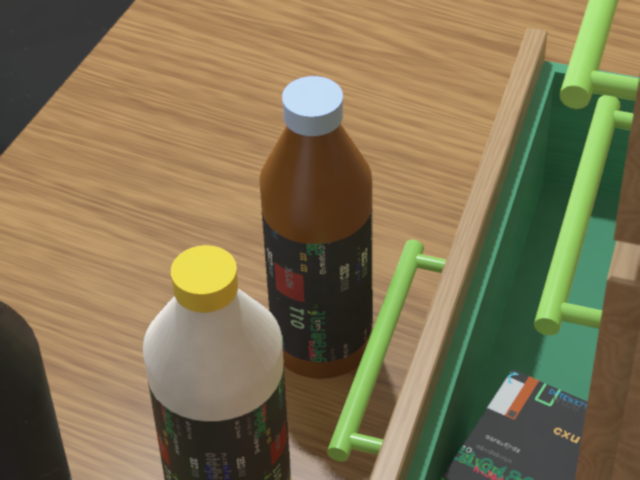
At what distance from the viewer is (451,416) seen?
76.5cm

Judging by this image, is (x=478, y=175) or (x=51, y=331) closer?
(x=478, y=175)

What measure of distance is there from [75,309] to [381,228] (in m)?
0.194

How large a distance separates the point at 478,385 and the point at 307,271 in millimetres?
116

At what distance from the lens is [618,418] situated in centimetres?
46.7

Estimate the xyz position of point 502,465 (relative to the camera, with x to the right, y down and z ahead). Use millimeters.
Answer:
(87, 108, 745)

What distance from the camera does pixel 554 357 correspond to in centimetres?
87.7

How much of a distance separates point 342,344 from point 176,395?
16.0 centimetres

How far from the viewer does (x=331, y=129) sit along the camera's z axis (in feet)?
2.537

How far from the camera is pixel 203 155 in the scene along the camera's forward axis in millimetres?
1019

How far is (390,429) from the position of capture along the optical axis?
27.86 inches

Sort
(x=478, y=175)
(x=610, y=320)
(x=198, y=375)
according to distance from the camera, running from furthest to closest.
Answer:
(x=478, y=175) → (x=198, y=375) → (x=610, y=320)

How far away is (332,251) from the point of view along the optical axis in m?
0.813

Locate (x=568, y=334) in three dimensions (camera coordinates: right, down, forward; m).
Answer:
(0.141, 0.054, 0.888)

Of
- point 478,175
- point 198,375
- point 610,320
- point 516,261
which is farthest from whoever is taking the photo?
point 516,261

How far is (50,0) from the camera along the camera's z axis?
2.492 metres

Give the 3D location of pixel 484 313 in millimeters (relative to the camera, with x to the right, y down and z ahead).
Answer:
(85, 38, 812)

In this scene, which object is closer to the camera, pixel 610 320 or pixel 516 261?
pixel 610 320

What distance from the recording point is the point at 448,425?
76.0 cm

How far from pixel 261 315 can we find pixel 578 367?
217 millimetres

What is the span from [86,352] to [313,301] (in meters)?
0.151

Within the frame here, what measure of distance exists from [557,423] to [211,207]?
12.22 inches
